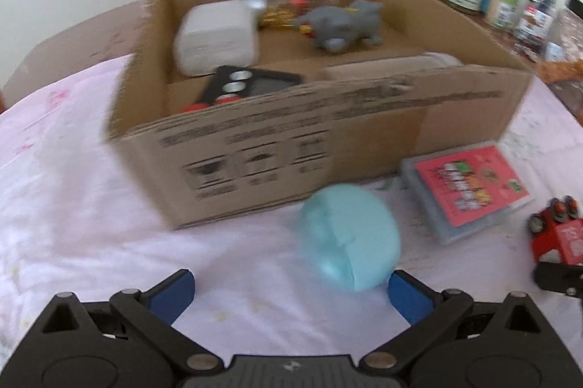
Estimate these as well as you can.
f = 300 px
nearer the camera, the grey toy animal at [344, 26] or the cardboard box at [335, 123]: The cardboard box.
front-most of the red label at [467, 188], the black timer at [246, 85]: The red label.
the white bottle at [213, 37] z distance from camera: 19.7cm.
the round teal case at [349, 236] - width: 4.6cm.
